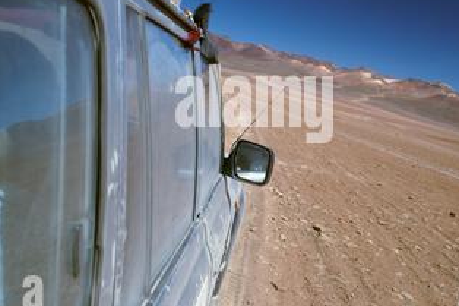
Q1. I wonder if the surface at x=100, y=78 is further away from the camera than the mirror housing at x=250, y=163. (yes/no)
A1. no

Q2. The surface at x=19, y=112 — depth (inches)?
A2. Roughly 37.0 inches from the viewpoint.

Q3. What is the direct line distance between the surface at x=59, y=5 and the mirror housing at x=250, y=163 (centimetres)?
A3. It comes to 145.9 centimetres.

